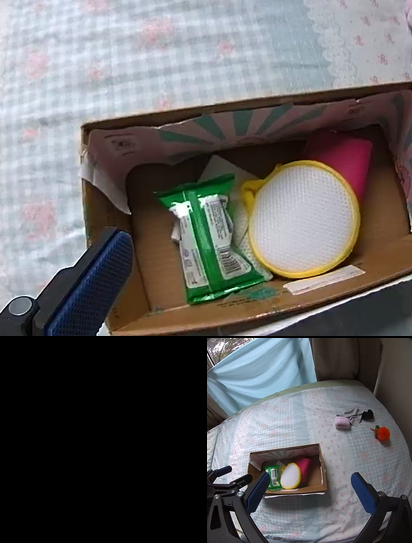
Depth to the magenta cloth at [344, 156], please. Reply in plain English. The z-distance from the camera to the magenta cloth at [344, 156] is 32.0 cm.
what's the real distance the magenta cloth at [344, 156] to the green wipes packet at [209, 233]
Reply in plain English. The magenta cloth at [344, 156] and the green wipes packet at [209, 233] are 14.7 cm apart.
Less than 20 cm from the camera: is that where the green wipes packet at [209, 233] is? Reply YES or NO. NO
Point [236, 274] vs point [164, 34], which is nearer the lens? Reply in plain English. Of point [164, 34] and point [236, 274], the one nearer the lens is point [236, 274].
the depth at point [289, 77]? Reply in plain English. The z-distance from the camera to point [289, 77] is 39.6 cm.
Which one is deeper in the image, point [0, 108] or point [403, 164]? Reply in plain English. Of the two, point [403, 164] and point [0, 108], the farther is point [0, 108].
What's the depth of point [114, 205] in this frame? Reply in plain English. In this image, the depth of point [114, 205] is roughly 31.8 cm.
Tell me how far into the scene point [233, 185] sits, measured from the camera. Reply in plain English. The picture puts point [233, 185] at a depth of 35.5 cm.
